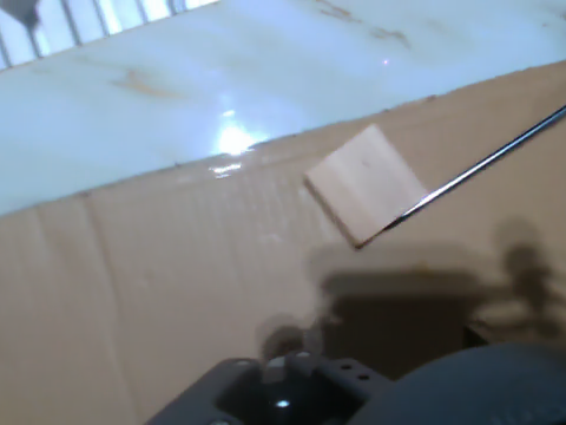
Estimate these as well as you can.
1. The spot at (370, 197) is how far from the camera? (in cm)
about 33.9 cm
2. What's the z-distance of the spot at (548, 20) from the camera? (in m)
about 0.345 m
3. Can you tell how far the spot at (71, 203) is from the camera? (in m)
about 0.339 m
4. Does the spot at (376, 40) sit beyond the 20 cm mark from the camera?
yes
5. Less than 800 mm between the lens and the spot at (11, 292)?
yes
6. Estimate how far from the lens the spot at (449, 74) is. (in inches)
about 13.5 in
